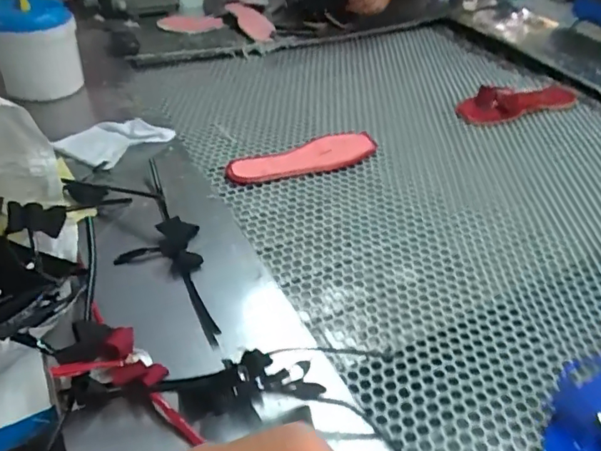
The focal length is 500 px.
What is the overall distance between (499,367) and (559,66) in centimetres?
85.7

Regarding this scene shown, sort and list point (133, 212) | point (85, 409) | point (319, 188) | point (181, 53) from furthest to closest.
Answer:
point (181, 53) > point (319, 188) > point (133, 212) > point (85, 409)

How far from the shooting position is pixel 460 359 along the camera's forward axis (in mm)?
545

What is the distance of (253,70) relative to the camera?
119.2 cm

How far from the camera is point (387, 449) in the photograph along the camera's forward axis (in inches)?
17.28

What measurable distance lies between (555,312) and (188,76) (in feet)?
2.930

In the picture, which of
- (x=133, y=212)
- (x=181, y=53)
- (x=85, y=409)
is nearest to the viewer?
(x=85, y=409)

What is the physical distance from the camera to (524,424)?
1.608 ft

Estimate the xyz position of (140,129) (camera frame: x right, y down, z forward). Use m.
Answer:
(-0.249, -0.149, 0.777)

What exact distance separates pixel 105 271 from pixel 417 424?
1.228 ft

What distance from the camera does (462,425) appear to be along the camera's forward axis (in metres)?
0.486

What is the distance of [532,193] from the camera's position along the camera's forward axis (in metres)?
0.787

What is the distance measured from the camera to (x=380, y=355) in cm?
54.4

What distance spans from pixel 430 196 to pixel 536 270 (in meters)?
0.184

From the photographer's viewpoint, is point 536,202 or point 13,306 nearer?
point 13,306

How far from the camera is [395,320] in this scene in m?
0.581

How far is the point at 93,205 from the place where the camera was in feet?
2.091

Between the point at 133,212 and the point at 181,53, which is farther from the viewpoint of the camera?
the point at 181,53

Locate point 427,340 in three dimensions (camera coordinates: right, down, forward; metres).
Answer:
(0.143, 0.128, 0.560)

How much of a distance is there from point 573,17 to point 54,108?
4.542 feet

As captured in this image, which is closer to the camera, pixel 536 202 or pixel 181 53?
pixel 536 202

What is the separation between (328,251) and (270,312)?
150mm

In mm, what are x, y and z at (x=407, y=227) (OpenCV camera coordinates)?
(151, 3, 707)
